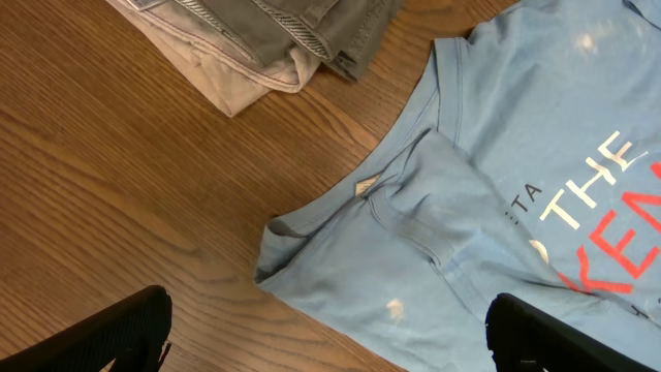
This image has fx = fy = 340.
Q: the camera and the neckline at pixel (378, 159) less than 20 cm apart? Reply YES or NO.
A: NO
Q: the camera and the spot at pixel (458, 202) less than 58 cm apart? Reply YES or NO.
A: YES
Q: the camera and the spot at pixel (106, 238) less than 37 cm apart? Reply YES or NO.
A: YES
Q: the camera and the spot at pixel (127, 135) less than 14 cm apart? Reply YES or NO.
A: NO
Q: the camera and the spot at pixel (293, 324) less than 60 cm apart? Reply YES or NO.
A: YES
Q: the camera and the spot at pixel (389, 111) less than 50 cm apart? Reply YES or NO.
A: YES
